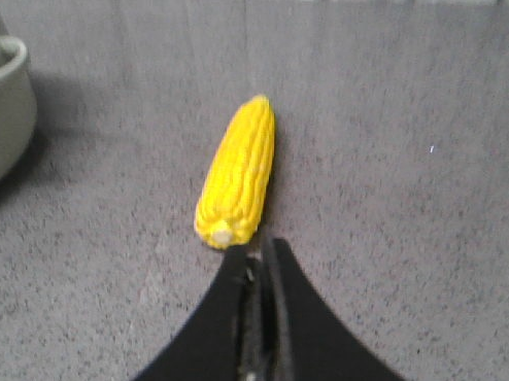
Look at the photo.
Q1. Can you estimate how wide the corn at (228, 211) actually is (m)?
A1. 0.05 m wide.

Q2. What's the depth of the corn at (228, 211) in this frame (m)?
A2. The camera is 0.36 m from the corn at (228, 211).

